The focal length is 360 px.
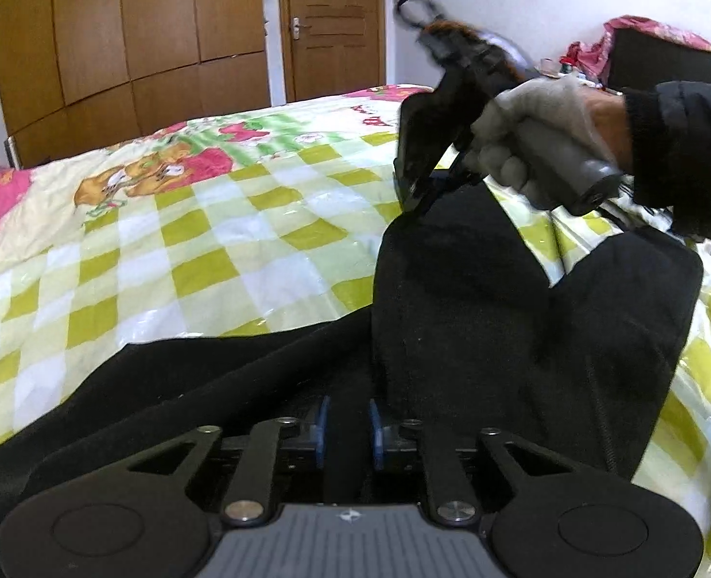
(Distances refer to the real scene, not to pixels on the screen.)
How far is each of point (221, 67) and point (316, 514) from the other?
2358 millimetres

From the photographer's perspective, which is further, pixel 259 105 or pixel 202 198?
pixel 259 105

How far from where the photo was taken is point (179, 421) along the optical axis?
14.8 cm

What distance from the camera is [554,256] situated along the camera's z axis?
0.333m

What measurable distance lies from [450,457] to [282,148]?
58.4 cm

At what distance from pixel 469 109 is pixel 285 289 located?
0.636 ft

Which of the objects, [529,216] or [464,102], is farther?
[529,216]

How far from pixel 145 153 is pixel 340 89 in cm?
246.9

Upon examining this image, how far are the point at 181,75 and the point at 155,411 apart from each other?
2223mm

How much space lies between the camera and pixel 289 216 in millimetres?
383

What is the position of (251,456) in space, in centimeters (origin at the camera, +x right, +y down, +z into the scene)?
(-2.5, 3.9, 7.6)

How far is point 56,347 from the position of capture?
0.750ft

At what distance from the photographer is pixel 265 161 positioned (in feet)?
1.730

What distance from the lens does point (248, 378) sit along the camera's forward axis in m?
0.165

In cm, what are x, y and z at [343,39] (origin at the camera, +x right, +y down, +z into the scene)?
(-9.4, -211.3, 249.3)

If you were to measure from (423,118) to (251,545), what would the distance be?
262 mm

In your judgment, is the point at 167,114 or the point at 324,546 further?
the point at 167,114

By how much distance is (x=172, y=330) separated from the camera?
24.2 cm

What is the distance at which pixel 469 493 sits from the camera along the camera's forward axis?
0.199ft

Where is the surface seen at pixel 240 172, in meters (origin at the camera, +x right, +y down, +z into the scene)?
(-0.171, -0.177, 0.501)

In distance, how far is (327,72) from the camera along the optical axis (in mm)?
2601

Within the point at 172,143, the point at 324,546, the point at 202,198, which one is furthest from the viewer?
the point at 172,143

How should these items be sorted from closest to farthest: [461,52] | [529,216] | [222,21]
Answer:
[461,52]
[529,216]
[222,21]
